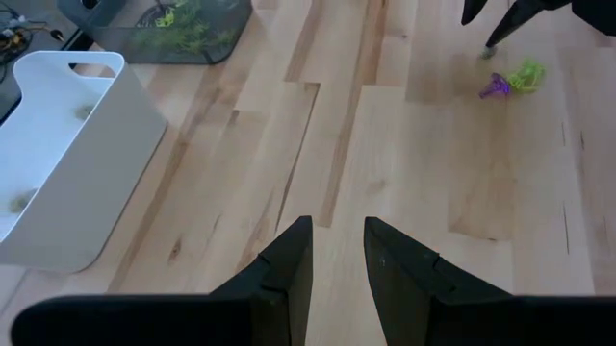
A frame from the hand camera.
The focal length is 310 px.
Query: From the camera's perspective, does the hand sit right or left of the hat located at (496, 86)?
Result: Left
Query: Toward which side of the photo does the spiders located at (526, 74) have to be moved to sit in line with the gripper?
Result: Left
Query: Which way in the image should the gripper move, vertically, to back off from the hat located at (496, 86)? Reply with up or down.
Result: Down
